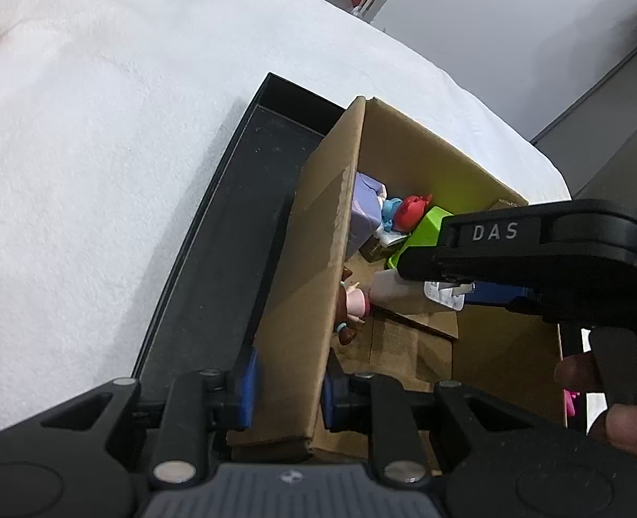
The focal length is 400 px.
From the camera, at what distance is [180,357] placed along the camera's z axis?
189mm

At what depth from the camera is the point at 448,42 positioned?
4.278 ft

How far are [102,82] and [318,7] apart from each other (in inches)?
14.98

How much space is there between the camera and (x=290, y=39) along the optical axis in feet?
1.356

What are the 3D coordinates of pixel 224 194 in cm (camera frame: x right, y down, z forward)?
(-6.1, -4.2, 25.2)

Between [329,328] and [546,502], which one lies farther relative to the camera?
[329,328]

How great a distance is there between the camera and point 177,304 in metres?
0.202

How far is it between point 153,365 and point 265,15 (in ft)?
1.408

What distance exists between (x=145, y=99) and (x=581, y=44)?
1642 mm

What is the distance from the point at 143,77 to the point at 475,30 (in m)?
1.415

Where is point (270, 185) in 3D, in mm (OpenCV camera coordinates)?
(-34, -52, 275)

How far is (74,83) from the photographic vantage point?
0.784 ft

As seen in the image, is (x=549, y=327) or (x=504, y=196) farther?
(x=504, y=196)

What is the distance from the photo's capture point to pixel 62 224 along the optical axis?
0.626 feet

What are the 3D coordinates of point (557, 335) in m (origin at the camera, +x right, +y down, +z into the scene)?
(0.141, 0.043, 0.198)

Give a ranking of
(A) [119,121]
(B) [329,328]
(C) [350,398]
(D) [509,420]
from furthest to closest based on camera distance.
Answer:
(A) [119,121]
(B) [329,328]
(C) [350,398]
(D) [509,420]

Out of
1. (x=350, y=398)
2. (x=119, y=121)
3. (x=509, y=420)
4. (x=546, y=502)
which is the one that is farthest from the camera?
(x=119, y=121)

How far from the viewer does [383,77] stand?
47.1cm

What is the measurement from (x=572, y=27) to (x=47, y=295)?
1.728m

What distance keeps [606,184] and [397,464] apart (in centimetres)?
90.8

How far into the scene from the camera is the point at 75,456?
2.13 inches

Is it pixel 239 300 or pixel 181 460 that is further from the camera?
pixel 239 300

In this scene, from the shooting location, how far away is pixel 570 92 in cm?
131.3
